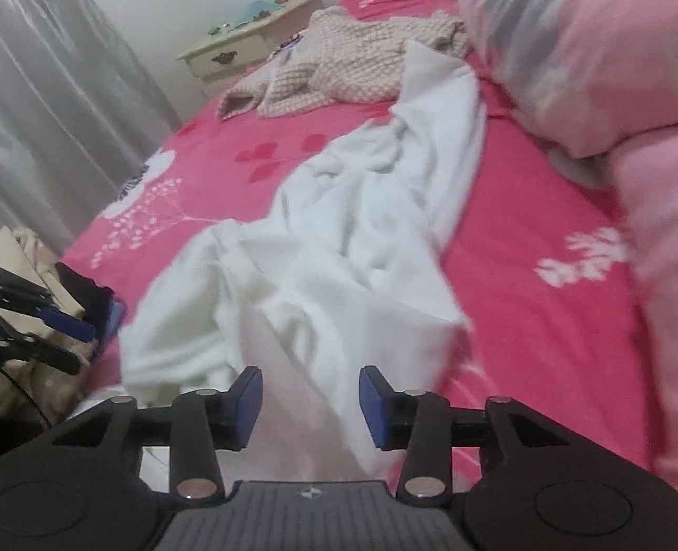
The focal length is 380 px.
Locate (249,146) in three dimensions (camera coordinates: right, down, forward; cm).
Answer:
(-14.9, -21.9, 62.4)

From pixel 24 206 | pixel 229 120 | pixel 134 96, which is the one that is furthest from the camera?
pixel 134 96

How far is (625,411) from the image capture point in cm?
18.6

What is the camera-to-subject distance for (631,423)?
0.588 feet

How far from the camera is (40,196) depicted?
1.126 metres

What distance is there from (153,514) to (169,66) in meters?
1.866

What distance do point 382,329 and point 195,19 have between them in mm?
1818

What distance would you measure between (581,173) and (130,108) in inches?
62.83

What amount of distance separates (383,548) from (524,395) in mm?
214

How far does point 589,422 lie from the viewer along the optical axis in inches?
7.61

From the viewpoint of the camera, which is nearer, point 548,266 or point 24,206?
point 548,266

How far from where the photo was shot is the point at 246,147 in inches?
24.59

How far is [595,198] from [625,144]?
10.5 centimetres

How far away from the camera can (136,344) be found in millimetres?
253

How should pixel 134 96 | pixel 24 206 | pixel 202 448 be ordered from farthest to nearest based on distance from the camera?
pixel 134 96 → pixel 24 206 → pixel 202 448

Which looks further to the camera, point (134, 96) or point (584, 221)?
point (134, 96)

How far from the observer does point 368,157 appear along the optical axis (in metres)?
0.431

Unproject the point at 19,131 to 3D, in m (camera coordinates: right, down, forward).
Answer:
(-1.137, -0.535, 0.988)

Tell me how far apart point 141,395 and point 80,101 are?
57.41 inches

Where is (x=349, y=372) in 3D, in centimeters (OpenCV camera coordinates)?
(0.7, 6.0, 23.9)

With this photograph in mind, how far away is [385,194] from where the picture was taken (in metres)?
0.378

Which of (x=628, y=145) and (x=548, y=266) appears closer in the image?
(x=628, y=145)

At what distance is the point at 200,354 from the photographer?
0.258 meters
